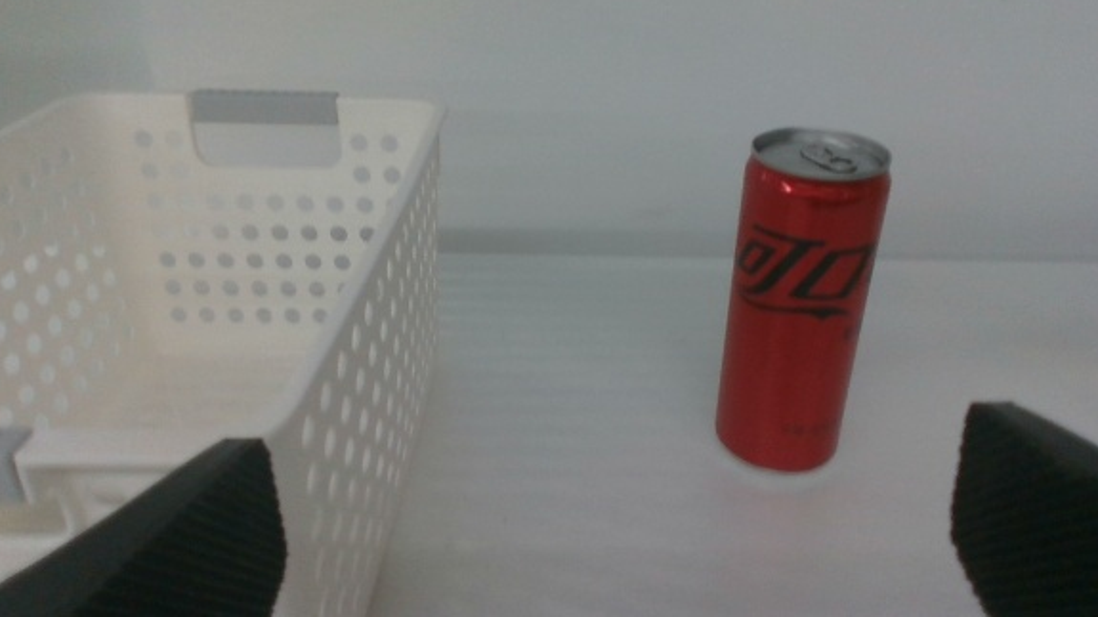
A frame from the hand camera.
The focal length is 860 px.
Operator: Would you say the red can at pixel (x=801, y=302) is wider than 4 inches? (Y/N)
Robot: N
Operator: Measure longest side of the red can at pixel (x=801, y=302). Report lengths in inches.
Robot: 5.9 inches
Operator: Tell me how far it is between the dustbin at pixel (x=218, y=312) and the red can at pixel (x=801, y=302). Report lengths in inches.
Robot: 11.8 inches
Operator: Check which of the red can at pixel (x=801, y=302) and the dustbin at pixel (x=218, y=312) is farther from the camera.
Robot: the dustbin
